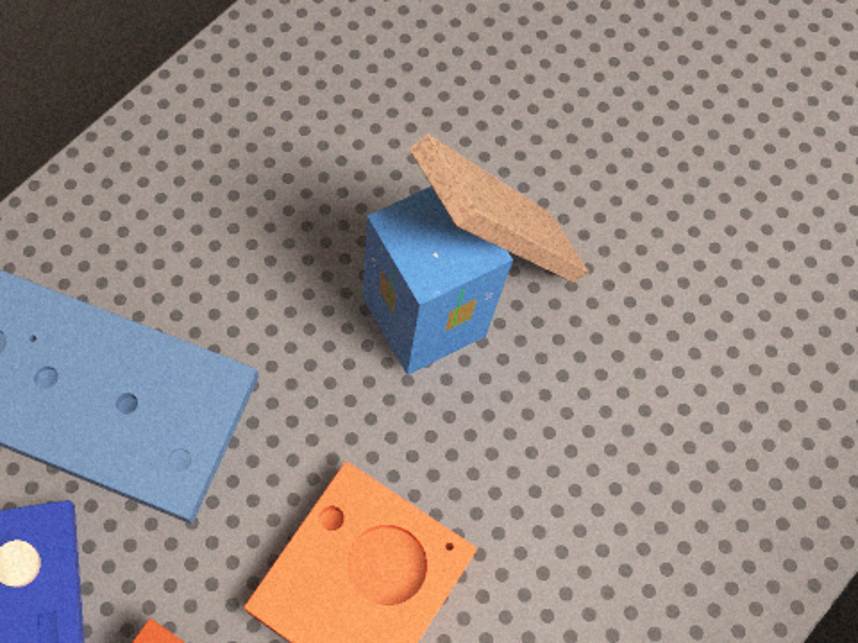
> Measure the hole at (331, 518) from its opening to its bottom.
roughly 0.5 inches
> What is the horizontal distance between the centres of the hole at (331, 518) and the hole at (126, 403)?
roughly 6.0 inches
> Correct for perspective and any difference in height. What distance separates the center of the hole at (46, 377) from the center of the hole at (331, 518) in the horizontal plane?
roughly 8.2 inches
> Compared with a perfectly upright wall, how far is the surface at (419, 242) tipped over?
roughly 90°
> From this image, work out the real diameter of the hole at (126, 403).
roughly 0.6 inches
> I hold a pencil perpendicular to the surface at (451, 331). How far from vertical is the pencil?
roughly 90°
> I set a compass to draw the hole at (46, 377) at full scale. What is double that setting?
roughly 0.6 inches
